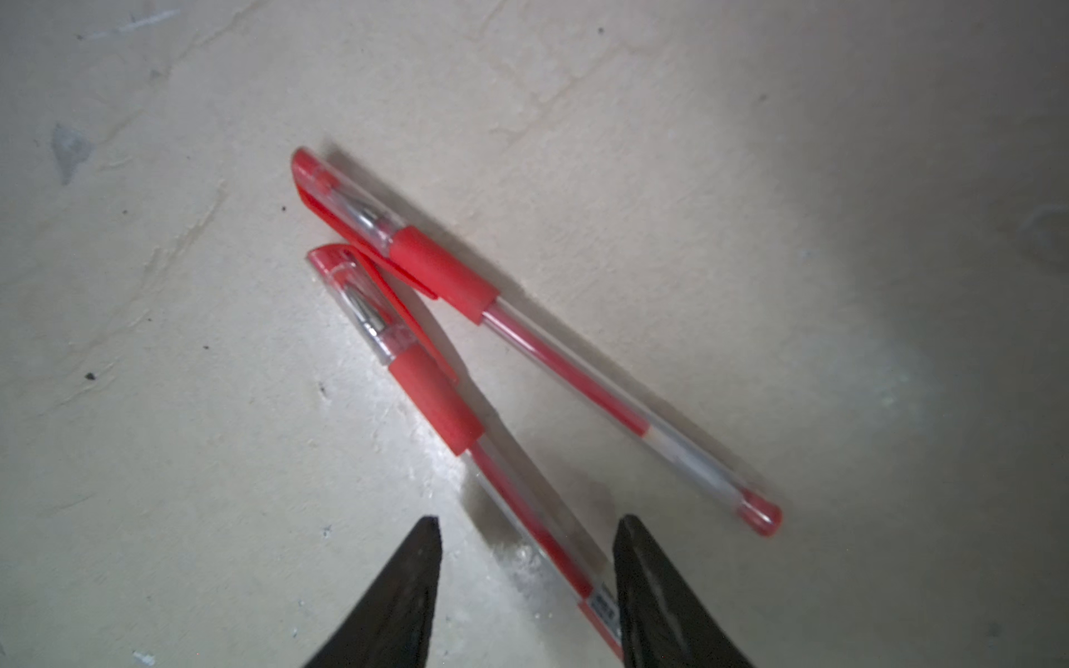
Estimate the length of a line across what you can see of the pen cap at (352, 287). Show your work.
Actual span ≈ 3.7 cm
Endpoints: (322, 246), (401, 354)
Apparent span = √((401 - 322)² + (354 - 246)²) = 134 px
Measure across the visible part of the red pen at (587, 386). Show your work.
Actual span ≈ 15.2 cm
Endpoints: (292, 171), (778, 525)
Apparent span = √((778 - 292)² + (525 - 171)²) = 601 px
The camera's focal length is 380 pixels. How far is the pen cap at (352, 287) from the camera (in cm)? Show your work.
Depth = focal length · actual span / apparent span = 380 · 3.7 / 134 = 10.5 cm
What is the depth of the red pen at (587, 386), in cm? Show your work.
Depth = focal length · actual span / apparent span = 380 · 15.2 / 601 = 9.6 cm
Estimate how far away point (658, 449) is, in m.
0.097
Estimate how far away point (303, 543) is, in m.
0.121
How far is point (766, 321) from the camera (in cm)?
9.2
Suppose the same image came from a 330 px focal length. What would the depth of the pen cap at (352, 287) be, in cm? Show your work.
Depth = focal length · actual span / apparent span = 330 · 3.7 / 134 = 9.1 cm
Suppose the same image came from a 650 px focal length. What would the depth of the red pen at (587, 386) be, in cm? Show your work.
Depth = focal length · actual span / apparent span = 650 · 15.2 / 601 = 16.4 cm
